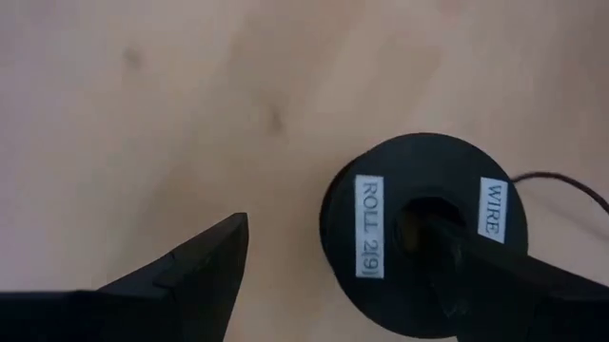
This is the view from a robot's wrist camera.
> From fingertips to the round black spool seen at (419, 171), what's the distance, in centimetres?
3.5cm.
